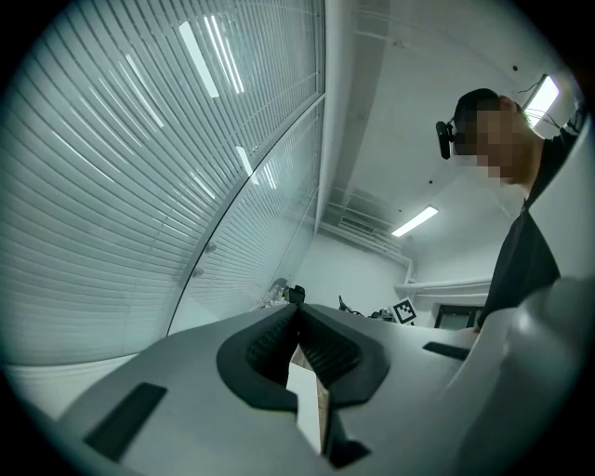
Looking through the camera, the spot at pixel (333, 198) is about 4.12 m away.
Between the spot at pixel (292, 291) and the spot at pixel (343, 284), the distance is 1.63 m.
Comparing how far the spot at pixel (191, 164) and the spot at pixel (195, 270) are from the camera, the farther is the spot at pixel (195, 270).
